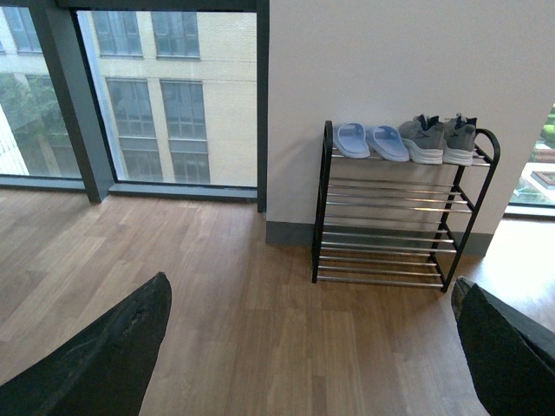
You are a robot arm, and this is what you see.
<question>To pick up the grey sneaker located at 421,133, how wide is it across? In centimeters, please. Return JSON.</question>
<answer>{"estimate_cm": 11.5}</answer>
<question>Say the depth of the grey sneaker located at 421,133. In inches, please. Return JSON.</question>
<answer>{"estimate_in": 39.3}</answer>
